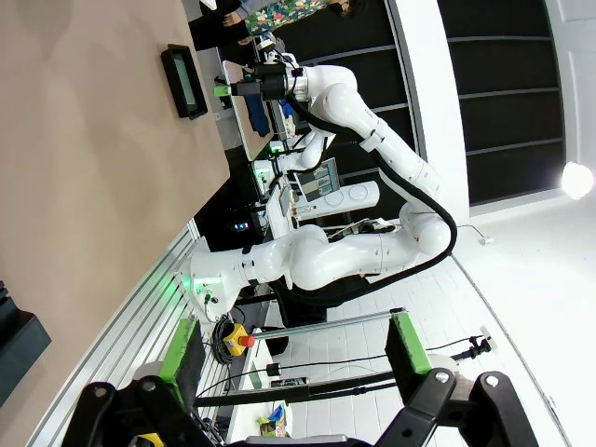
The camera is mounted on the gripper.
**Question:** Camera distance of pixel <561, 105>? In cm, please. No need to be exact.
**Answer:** 432 centimetres

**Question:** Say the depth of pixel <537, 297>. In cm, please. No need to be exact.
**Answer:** 292 centimetres

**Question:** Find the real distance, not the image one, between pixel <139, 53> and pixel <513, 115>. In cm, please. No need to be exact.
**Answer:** 560 centimetres

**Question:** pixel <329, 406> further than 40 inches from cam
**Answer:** yep

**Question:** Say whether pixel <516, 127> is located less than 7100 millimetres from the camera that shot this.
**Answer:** yep

